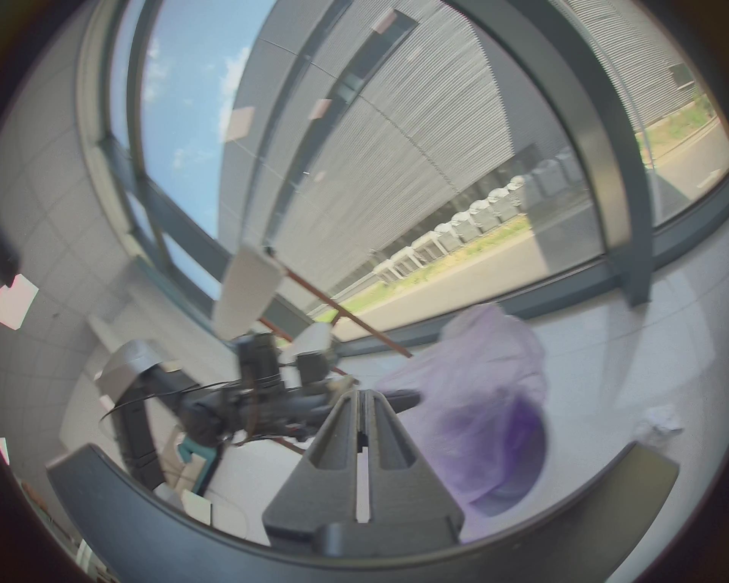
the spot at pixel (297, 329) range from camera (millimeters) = 1247
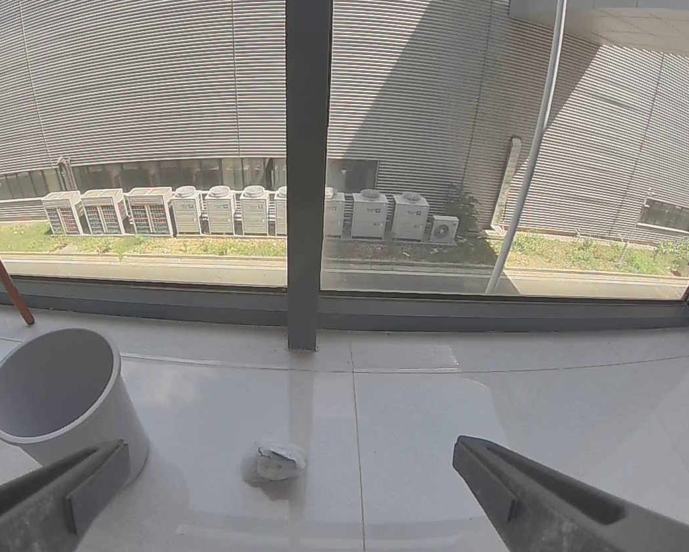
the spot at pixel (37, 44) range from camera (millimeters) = 481
